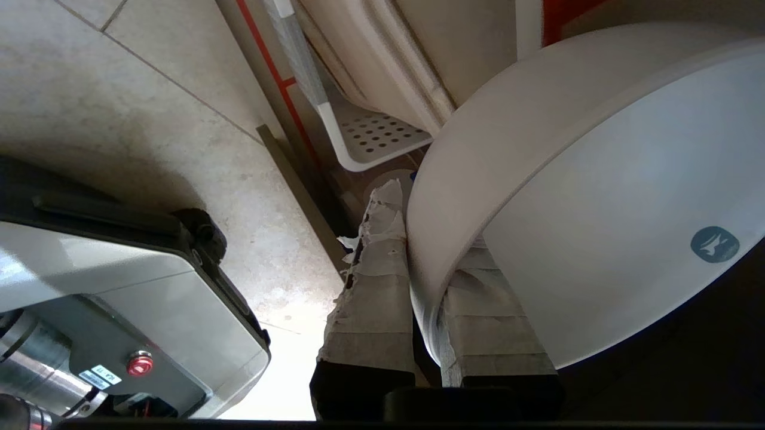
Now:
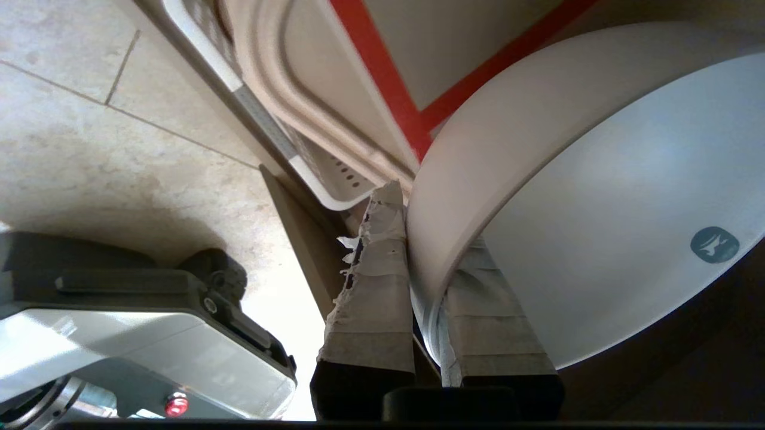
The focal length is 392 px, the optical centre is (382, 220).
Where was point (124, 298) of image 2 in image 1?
[109, 229]
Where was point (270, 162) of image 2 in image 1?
[273, 122]
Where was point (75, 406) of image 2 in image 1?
[13, 357]
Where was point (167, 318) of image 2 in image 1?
[154, 258]
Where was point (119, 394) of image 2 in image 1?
[76, 343]
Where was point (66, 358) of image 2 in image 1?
[27, 289]
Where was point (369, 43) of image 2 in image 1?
out of view
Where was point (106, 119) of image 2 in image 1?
[99, 47]
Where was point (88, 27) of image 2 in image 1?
out of view
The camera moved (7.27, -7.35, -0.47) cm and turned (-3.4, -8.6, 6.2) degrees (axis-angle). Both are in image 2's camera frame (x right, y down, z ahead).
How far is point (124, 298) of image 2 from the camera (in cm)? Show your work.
Match in image 1: (109, 229)
Lens distortion: small
With the camera's turn undone = (109, 229) rotated by (3.4, 8.6, -6.2) degrees = (190, 230)
Shift in y = 230 − 298 = -68 px
Pixels from centre = 230 − 220 = 10 px
Depth = (focal length × move down − pixels from centre × move ahead) / shift = (392 × (-7.35) − 10 × (-0.47)) / (-68) = (-2881.2 − (-4.7)) / (-68) = -2876.5 / (-68) = 42.3 cm
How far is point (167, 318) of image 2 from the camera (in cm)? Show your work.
Match in image 1: (154, 258)
Lens distortion: small
With the camera's turn undone = (154, 258) rotated by (3.4, 8.6, -6.2) degrees = (231, 252)
Shift in y = 252 − 318 = -66 px
Pixels from centre = 252 − 220 = 32 px
Depth = (focal length × move down − pixels from centre × move ahead) / shift = (392 × (-7.35) − 32 × (-0.47)) / (-66) = (-2881.2 − (-15.04)) / (-66) = -2866.16 / (-66) = 43.4 cm
